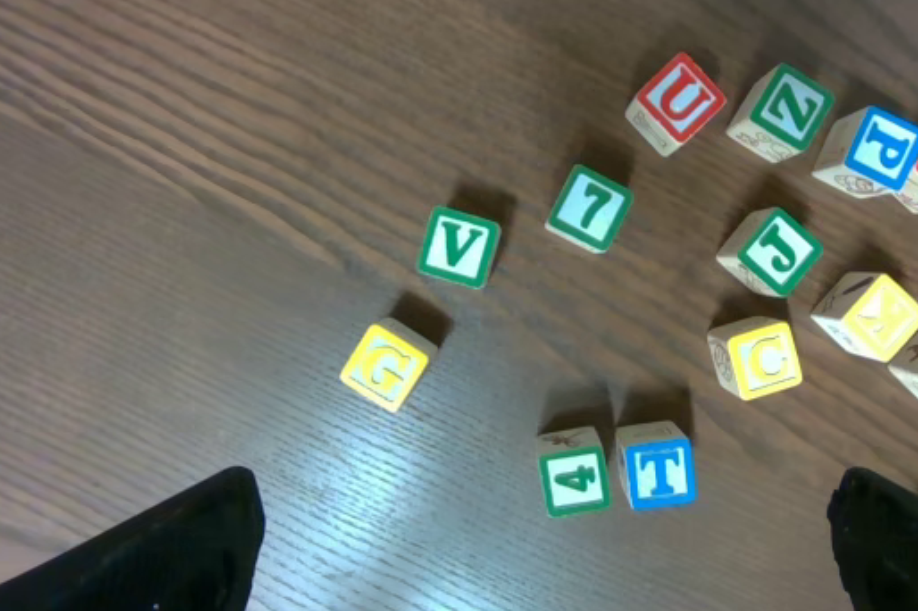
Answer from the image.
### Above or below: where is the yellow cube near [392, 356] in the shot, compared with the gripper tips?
Above

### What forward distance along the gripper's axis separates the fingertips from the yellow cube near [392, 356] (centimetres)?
14.8 centimetres

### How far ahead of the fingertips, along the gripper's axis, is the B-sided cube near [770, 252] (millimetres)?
172 millimetres

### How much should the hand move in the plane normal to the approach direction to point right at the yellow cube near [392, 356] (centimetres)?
Left 6.6 centimetres, down 6.5 centimetres

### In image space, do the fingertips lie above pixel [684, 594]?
Yes

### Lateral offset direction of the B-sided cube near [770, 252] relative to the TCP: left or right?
Right

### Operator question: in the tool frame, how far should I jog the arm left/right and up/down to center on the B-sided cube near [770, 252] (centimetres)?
Right 10.3 centimetres, down 2.4 centimetres

